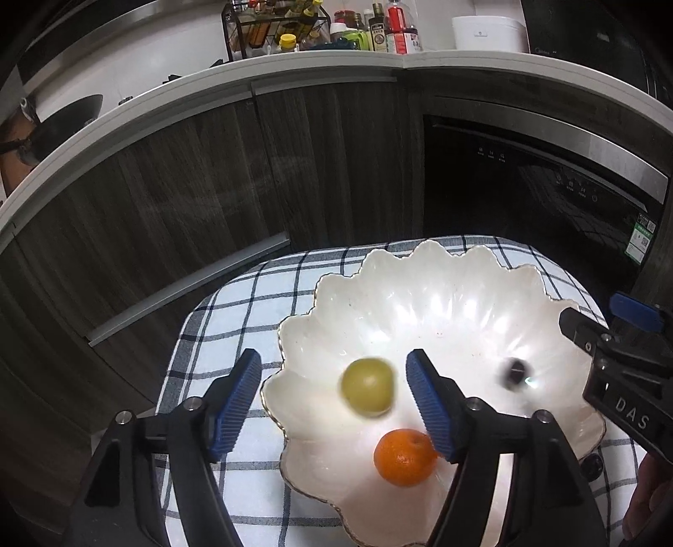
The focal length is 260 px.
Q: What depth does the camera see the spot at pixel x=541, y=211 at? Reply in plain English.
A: In this image, the depth of the spot at pixel x=541, y=211 is roughly 38.4 centimetres.
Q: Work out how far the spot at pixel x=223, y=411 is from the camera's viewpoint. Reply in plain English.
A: From the viewpoint of this photo, the spot at pixel x=223, y=411 is 7.1 centimetres away.
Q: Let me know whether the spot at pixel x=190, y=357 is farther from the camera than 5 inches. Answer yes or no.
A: Yes
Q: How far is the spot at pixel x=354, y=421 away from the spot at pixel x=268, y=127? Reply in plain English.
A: The distance separating the spot at pixel x=354, y=421 and the spot at pixel x=268, y=127 is roughly 50.1 centimetres.
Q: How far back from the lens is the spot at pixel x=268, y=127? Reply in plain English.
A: Relative to the camera, the spot at pixel x=268, y=127 sits at a depth of 42.4 centimetres.
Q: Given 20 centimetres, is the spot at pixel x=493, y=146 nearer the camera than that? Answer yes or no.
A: No
